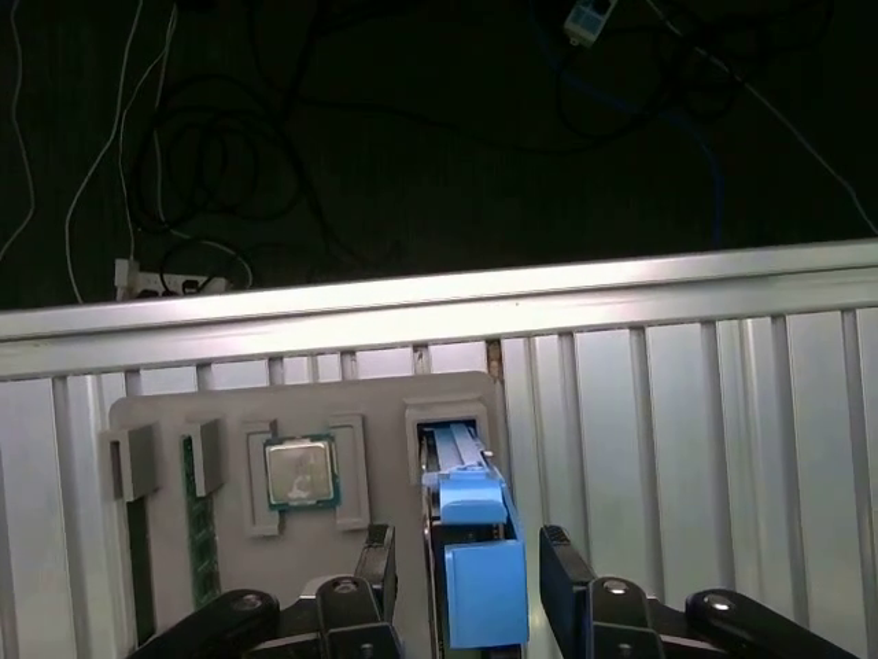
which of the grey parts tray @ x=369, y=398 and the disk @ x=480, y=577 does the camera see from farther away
The grey parts tray is deeper.
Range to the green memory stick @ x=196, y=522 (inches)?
10.6 inches, roughly.
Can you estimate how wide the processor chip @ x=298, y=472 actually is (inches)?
Roughly 1.4 inches.
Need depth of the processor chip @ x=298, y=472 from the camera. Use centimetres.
Depth: 27.7 centimetres.
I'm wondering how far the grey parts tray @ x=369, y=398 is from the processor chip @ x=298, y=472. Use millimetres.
That's roughly 52 millimetres.
